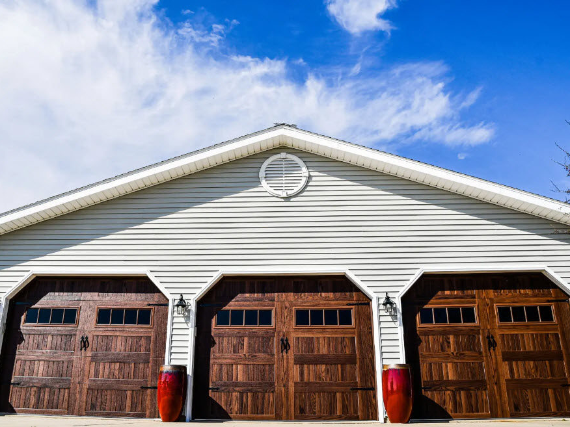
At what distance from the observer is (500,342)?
7.25 meters

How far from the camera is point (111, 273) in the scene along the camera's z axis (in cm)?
764

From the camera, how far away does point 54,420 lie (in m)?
6.65

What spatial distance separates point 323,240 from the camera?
25.2ft

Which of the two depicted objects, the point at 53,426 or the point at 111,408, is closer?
the point at 53,426

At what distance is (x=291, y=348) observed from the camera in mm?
7268

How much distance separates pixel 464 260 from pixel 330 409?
3053 millimetres

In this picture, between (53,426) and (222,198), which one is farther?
(222,198)

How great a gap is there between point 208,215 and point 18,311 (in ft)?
11.2

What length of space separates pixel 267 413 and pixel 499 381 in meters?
3.42

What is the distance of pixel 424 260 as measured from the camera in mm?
7545

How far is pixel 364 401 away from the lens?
7.00 meters

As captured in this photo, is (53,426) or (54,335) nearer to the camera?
(53,426)

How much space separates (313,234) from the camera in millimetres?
7704

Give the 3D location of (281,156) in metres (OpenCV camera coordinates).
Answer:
(-0.06, -0.97, 8.17)

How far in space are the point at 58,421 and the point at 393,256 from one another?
17.7ft

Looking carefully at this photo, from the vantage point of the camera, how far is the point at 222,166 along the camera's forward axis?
8179 mm

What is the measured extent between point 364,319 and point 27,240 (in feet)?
18.4

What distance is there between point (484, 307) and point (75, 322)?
6.38m

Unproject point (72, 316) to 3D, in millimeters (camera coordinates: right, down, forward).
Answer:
(-3393, 1641, 7633)

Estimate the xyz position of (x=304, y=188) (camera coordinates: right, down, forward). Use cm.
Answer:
(33, -41, 799)
